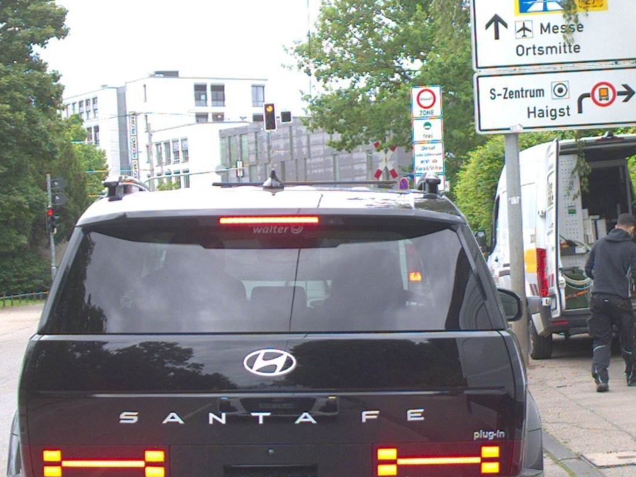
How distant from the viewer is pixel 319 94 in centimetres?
6538

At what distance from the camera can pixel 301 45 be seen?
63110mm

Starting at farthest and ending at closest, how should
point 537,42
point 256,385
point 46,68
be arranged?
point 46,68 > point 537,42 > point 256,385

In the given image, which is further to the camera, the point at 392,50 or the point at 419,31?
the point at 419,31

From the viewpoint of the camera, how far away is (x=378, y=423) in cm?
648

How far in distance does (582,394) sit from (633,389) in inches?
22.9

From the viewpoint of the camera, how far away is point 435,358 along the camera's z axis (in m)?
6.44

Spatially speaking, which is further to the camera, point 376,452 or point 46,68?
point 46,68

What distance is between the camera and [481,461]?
21.1 feet

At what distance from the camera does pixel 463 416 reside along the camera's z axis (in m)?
6.38

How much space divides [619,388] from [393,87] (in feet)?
145

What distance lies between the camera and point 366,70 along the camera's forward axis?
62551 millimetres

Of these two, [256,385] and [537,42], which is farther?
[537,42]

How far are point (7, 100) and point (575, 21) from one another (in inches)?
1487

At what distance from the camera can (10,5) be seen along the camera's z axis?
6096 cm

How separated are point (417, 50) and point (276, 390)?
2266 inches

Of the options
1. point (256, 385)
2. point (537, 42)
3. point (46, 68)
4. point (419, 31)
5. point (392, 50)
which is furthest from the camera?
point (419, 31)

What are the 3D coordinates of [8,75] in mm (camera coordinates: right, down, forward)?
(-8938, -4681, 58896)

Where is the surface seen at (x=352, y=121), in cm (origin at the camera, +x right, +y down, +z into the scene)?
(110, -369, 6438)

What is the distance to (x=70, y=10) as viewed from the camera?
59.8 m

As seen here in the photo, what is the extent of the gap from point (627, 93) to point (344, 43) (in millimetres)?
42526

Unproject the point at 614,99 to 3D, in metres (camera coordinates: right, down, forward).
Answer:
(3.39, -1.57, 23.18)

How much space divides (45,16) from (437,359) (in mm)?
54794
